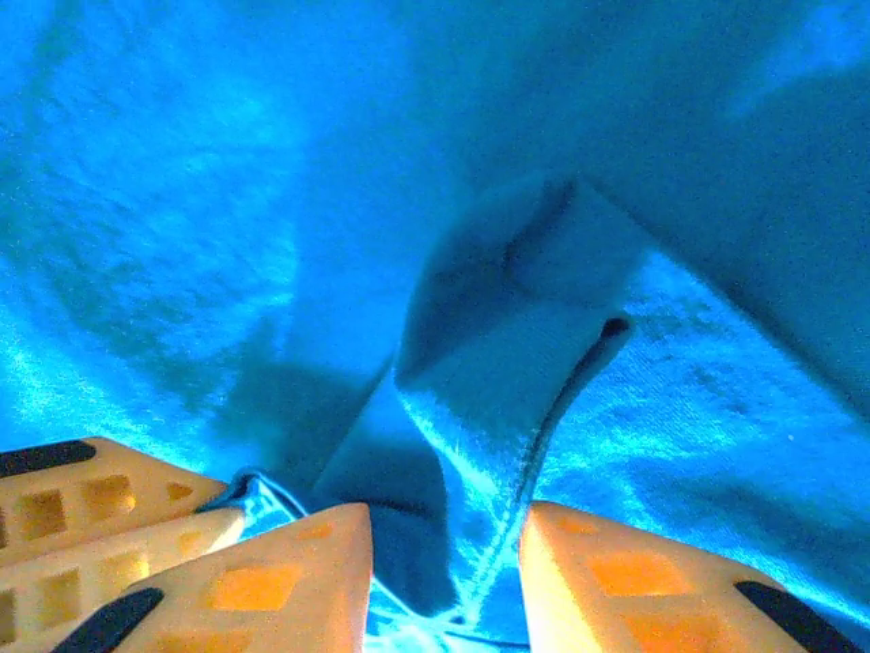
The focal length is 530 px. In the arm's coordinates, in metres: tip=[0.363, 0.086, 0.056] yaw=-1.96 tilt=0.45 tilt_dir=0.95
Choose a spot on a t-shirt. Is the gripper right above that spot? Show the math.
T-shirt: at (503, 340)
Where the gripper would land: (463, 500)
Offset right in the image ≈ 0.002 m
Offset up in the image ≈ 0.028 m
Image right, in the arm's axes = (cos(yaw), sin(yaw)) = (cos(-1.96), sin(-1.96)) = (-0.379, -0.925)
Image up, in the arm's axes = (-sin(yaw), cos(yaw)) = (0.925, -0.379)
Move = offset right × image right + offset up × image up = 0.002 × (-0.379, -0.925) + 0.028 × (0.925, -0.379) = (0.025, -0.012) m
Target = tip + move = (0.363, 0.086) + (0.025, -0.012) = (0.388, 0.074) m
Length of the move = √(0.025² + (-0.012)²) = 0.028 m
Lined up (within 0.02 m)? 0.028 ≥ 0.02, so no
